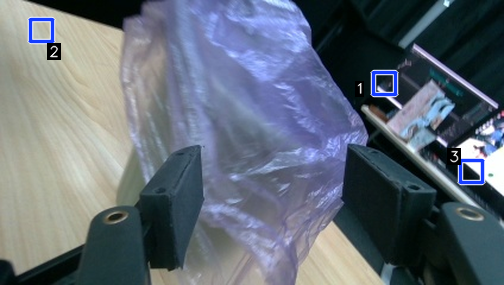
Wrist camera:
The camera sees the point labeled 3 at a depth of one hundred fifty-eight centimetres.
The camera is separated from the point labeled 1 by one hundred seventy-one centimetres.
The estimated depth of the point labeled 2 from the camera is forty-one centimetres.
